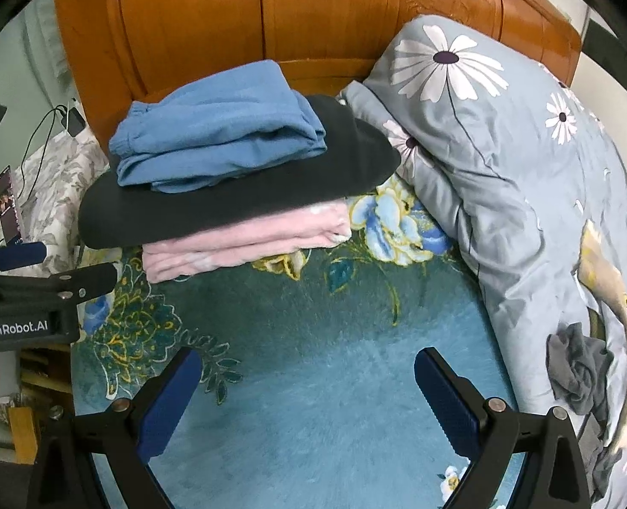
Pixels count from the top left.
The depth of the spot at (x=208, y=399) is 24.8 centimetres.
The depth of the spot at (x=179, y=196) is 25.6 centimetres.
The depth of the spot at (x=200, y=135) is 22.3 centimetres.
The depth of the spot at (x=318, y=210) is 32.3 centimetres.
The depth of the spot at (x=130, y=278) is 31.7 centimetres.
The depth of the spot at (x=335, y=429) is 24.1 centimetres.
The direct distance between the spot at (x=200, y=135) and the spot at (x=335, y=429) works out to 34.0 centimetres.
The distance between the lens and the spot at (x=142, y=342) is 27.4 centimetres.
